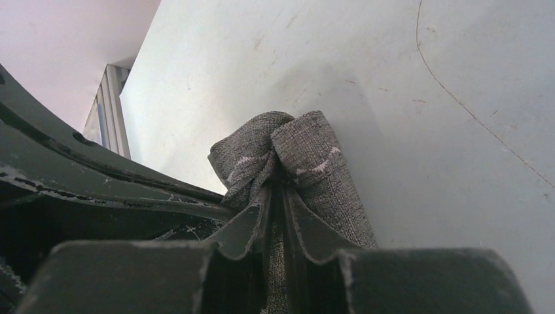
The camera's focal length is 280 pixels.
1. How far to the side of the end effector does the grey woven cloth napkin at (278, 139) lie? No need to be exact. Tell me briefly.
About 1 mm to the right, I think.
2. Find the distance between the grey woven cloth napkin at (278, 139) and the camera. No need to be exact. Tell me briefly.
About 122 mm from the camera.
